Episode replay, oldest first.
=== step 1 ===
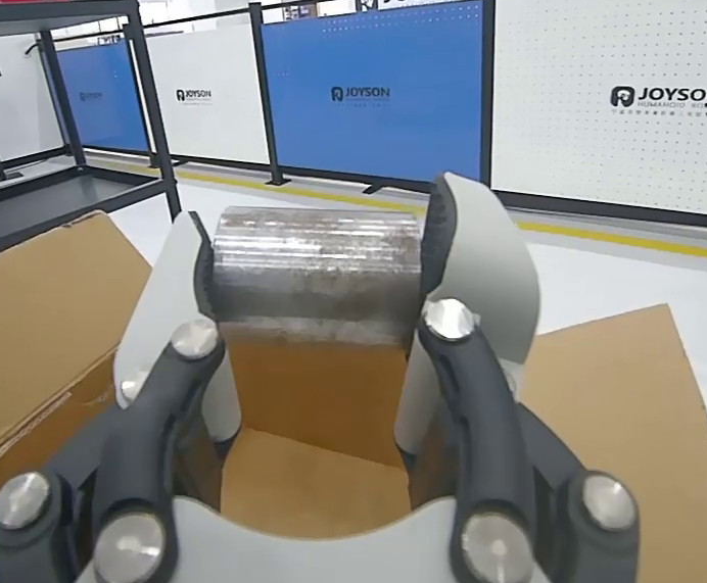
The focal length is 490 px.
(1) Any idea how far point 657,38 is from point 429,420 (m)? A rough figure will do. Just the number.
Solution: 2.4
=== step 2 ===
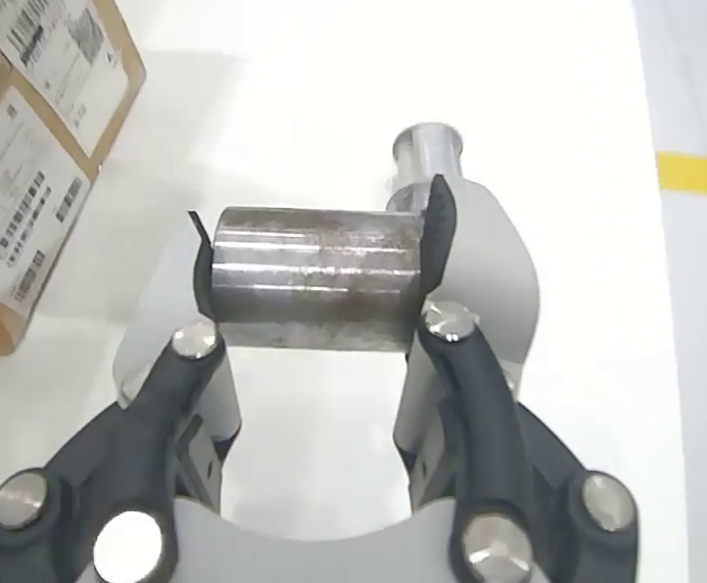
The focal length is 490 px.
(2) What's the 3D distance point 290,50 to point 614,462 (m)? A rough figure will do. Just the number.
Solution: 0.4
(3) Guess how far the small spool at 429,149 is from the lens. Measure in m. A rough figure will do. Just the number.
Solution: 0.3
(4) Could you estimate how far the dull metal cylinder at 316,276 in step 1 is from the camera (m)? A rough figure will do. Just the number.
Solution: 0.1
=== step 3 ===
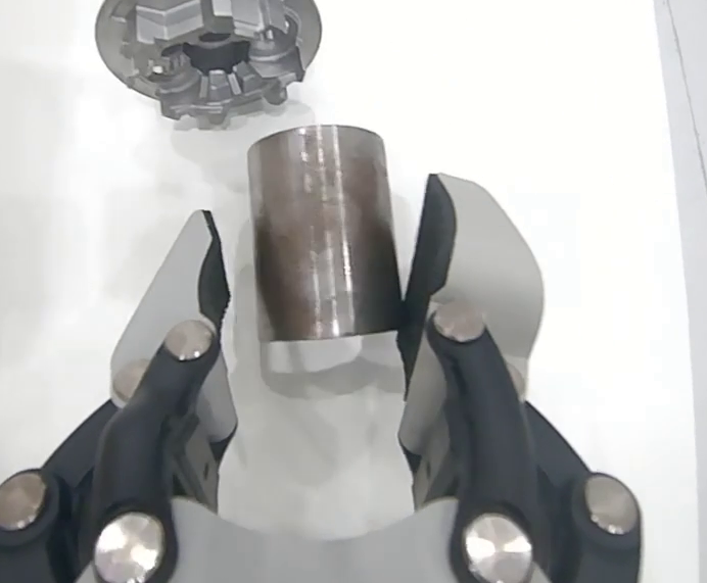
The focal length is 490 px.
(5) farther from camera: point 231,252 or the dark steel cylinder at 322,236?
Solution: point 231,252
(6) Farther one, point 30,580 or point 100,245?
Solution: point 100,245
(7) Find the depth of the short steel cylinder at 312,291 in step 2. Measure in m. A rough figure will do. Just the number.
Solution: 0.1
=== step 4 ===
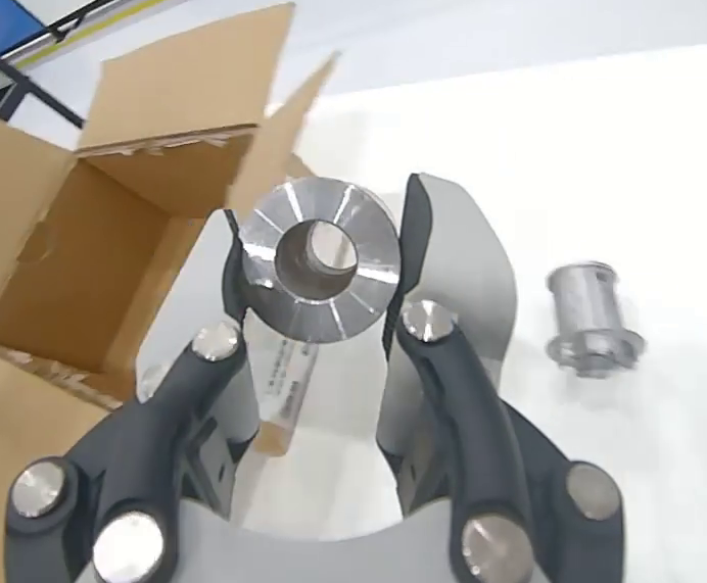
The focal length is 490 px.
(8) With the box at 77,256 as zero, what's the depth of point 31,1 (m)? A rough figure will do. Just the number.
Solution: 2.6
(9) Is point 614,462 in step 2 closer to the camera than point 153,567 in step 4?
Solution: No.
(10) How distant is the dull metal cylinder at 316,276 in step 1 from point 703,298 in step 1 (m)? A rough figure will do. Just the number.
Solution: 2.1
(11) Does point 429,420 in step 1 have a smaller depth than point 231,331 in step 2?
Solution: Yes.
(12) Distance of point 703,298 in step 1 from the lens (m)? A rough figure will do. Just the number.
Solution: 1.8
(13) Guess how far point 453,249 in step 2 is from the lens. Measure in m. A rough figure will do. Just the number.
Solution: 0.1
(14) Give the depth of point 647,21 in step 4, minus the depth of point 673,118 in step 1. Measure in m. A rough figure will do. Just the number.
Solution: -0.9
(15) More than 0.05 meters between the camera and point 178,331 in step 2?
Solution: Yes.
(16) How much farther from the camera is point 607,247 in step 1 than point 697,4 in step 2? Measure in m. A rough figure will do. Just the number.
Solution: 0.9
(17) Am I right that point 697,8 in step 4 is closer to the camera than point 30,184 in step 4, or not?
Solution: No.
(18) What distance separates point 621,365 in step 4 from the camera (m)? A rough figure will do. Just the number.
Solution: 0.3
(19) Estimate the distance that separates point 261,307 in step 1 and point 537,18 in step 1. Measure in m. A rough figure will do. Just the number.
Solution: 2.5
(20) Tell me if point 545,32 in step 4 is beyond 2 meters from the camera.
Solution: No.
